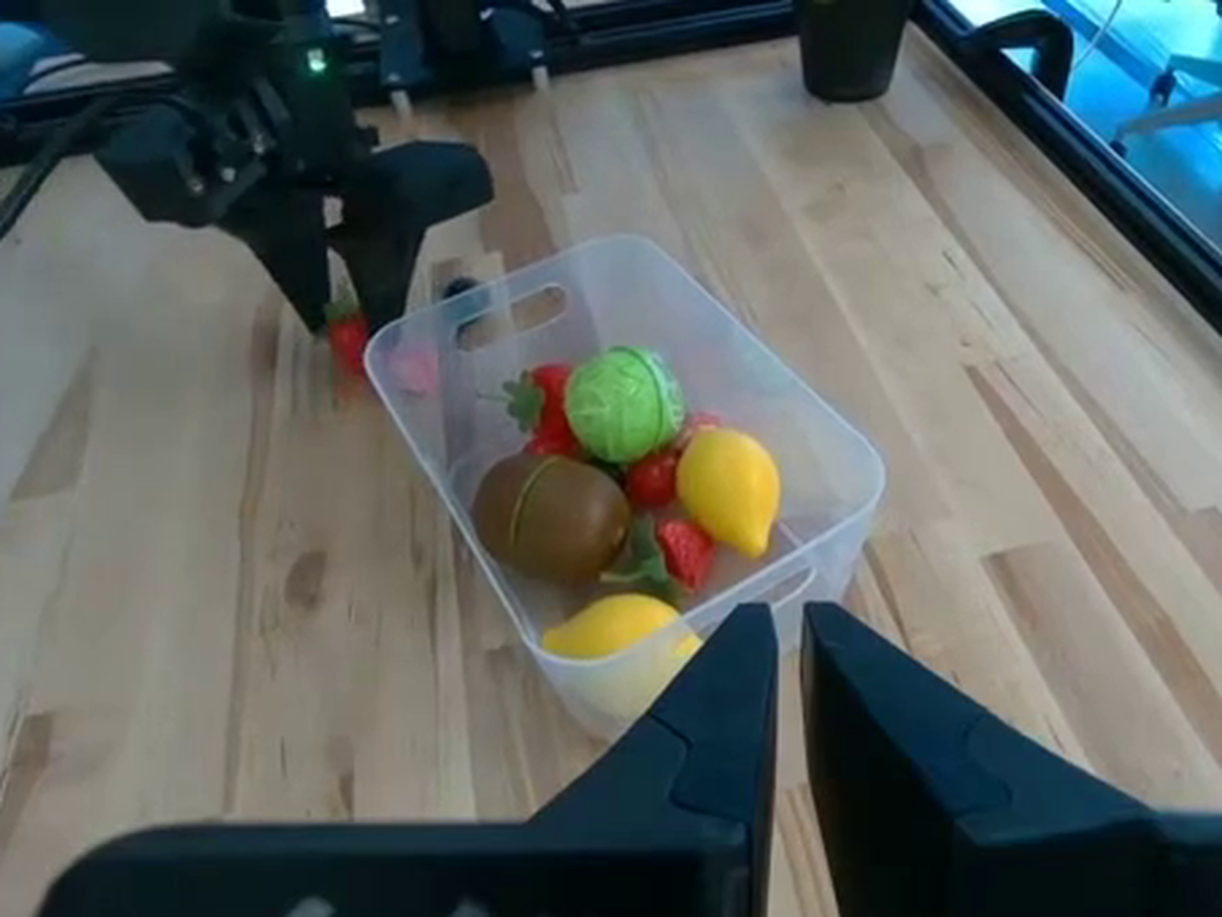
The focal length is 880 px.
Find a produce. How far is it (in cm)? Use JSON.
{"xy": [547, 504], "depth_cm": 35.3}
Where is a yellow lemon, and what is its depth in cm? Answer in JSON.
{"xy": [728, 472], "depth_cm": 32.9}
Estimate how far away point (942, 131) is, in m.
0.61
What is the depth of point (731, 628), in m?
0.10
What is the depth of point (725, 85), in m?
0.67
